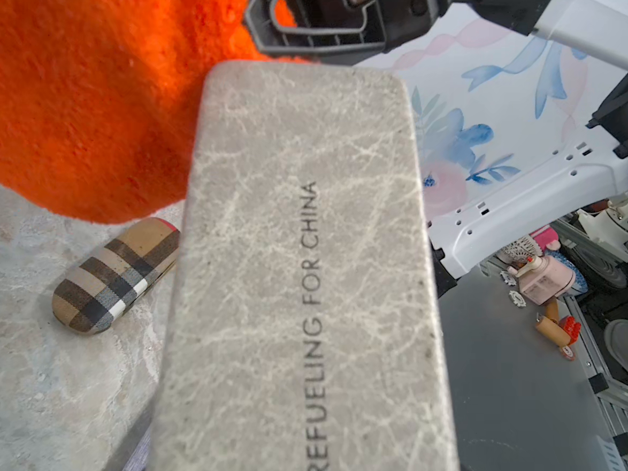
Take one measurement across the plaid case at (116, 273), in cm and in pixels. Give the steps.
True size ~ 6.3 cm
Edge pixels: (95, 251), (138, 296)
Apparent size = sqrt((138 - 95)**2 + (296 - 251)**2) = 62 px
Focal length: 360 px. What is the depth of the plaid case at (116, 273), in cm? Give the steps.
Distance = focal length * true size / apparent size = 360 * 6.3 / 62 = 36.6 cm
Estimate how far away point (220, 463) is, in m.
0.07
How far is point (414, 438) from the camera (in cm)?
7.3
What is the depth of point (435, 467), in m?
0.07
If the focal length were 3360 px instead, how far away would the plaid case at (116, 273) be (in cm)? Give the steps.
Distance = focal length * true size / apparent size = 3360 * 6.3 / 62 = 341.4 cm
